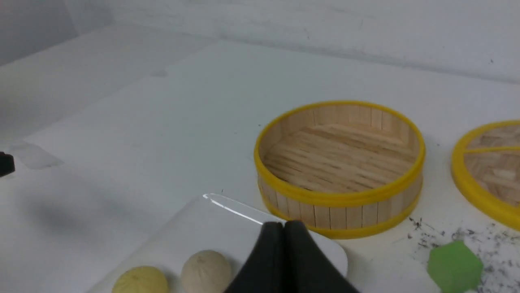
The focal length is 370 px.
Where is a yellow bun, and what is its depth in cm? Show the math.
Position in the image: (143, 280)
Endpoints: (118, 279), (166, 279)
Apparent size = 166 - 118 = 48 px
Real size ~ 4.9 cm
Depth = focal length * real size / apparent size = 370 * 4.9 / 48 = 37.8 cm
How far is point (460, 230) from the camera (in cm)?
42.9
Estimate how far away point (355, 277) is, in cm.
39.8
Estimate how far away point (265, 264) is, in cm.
8.7
